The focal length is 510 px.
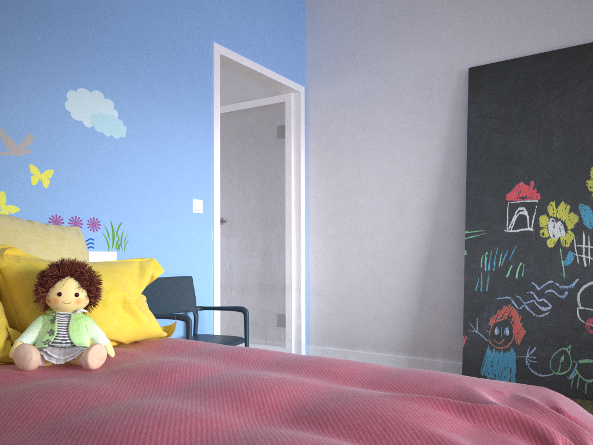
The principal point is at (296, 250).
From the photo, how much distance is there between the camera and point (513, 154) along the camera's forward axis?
3129mm

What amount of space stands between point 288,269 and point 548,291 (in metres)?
1.86

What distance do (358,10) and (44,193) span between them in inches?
106

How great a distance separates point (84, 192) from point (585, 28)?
2945 millimetres

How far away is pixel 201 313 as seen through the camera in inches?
123

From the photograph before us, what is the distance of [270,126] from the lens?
415 cm

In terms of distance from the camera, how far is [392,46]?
145 inches

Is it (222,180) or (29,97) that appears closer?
(29,97)

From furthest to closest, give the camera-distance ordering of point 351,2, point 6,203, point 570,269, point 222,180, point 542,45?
point 222,180, point 351,2, point 542,45, point 570,269, point 6,203

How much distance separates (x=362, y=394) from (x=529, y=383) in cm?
221

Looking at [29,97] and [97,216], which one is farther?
[97,216]

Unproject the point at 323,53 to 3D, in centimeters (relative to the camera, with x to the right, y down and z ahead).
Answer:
(21, -155, 401)

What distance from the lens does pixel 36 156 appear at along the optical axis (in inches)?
89.5

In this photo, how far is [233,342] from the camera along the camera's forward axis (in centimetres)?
274

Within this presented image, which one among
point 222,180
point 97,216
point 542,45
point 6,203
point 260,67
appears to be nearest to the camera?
point 6,203

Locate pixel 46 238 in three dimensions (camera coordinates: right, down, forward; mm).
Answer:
(-961, -47, 1973)

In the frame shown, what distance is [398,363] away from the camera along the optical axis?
3626 millimetres

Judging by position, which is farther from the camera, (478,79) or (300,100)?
(300,100)

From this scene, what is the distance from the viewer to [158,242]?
9.32 feet

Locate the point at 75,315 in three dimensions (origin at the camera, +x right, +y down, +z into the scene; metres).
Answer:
(-0.66, 0.19, 1.54)

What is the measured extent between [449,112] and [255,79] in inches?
55.0

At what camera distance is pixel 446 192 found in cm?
345

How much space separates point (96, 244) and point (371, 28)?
2551 mm
